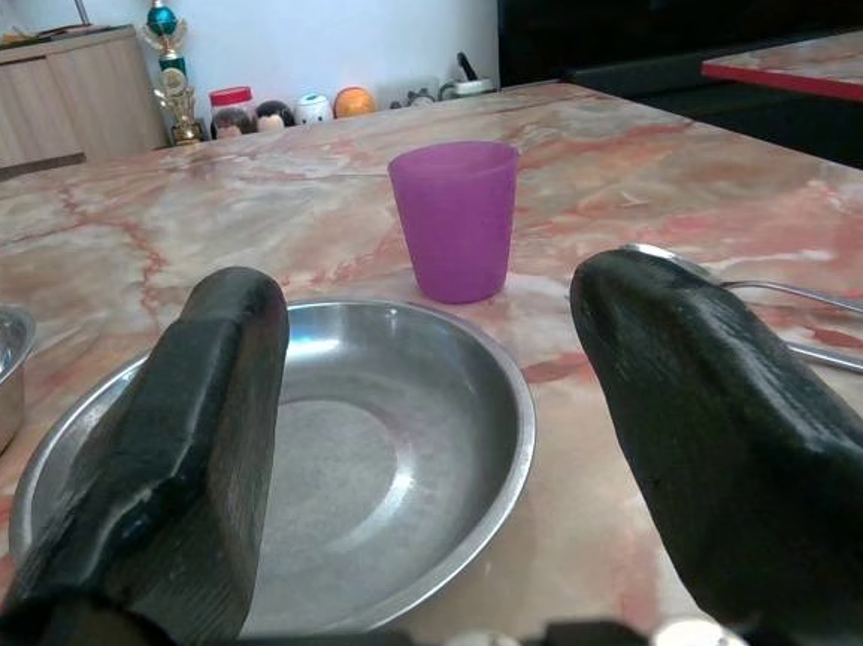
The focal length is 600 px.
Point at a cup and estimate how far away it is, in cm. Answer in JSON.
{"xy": [456, 218], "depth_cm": 30.8}
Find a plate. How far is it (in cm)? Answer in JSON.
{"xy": [311, 472], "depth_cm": 23.9}
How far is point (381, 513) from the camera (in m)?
0.216
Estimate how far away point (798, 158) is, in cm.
49.2
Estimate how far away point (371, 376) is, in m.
0.281
